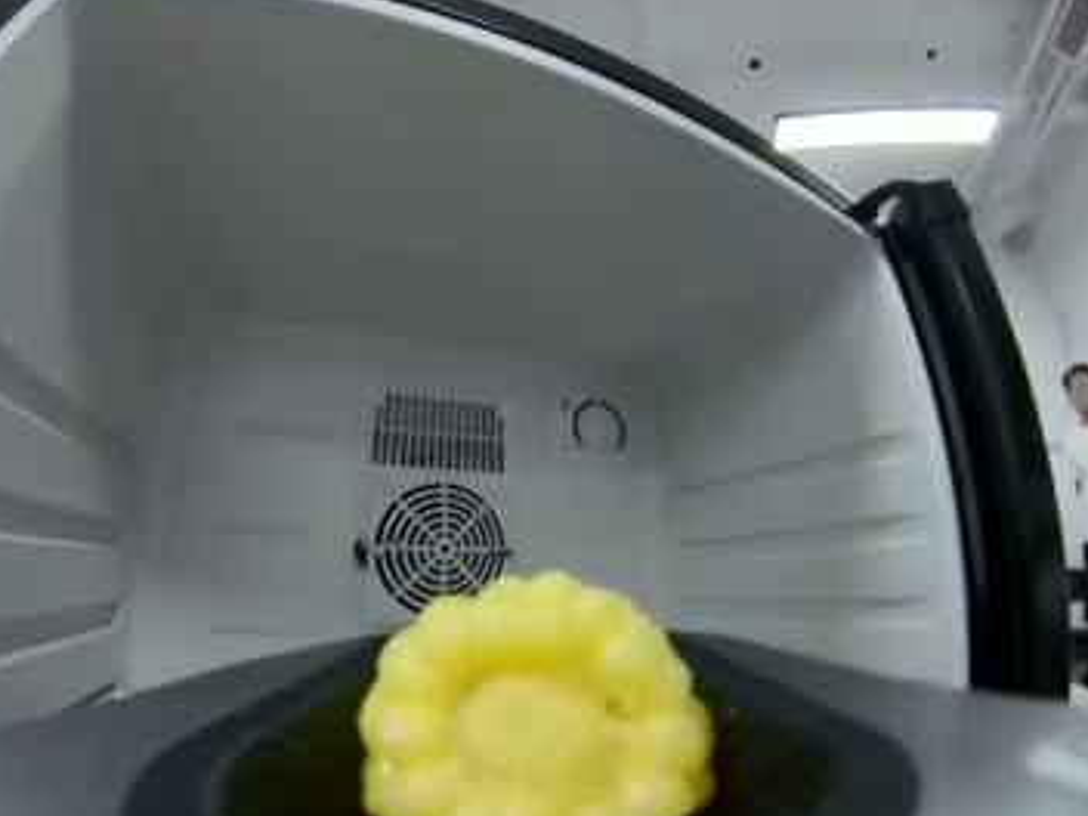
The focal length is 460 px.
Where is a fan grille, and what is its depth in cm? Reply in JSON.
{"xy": [437, 542], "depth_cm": 28.1}
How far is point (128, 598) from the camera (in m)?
0.20
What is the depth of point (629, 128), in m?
0.16
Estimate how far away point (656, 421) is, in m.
0.38
